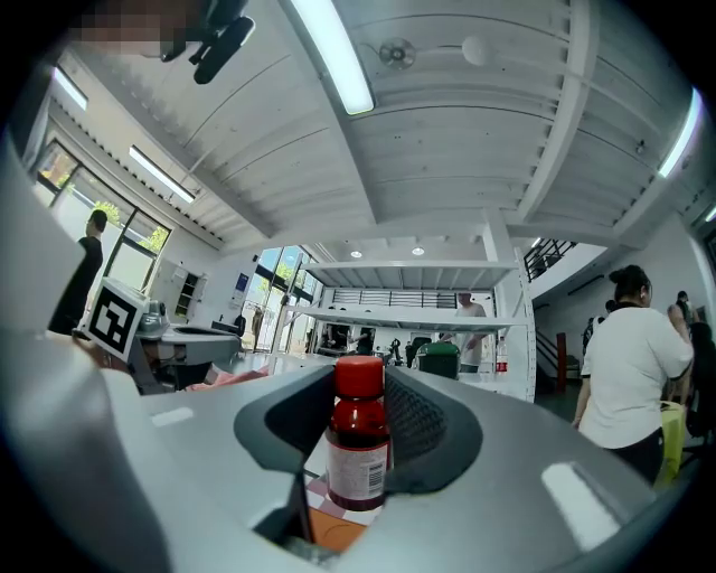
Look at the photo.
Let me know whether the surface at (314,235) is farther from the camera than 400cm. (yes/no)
No.
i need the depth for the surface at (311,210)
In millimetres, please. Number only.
2263
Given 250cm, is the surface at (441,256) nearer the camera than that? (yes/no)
No.
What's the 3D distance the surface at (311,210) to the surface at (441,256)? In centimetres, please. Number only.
528.8
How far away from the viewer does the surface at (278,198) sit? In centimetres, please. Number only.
205.6
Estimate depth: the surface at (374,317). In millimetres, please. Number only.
1172
